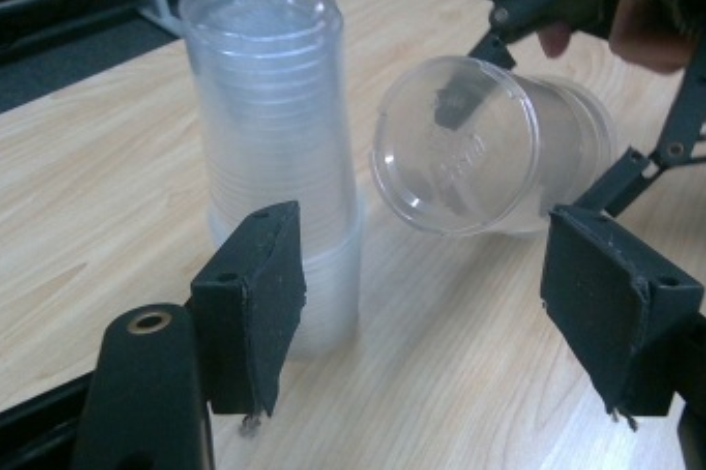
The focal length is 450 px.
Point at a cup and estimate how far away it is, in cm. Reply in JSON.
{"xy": [493, 148], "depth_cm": 11.9}
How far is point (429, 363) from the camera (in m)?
0.259
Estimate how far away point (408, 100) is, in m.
0.129
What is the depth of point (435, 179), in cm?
12.7
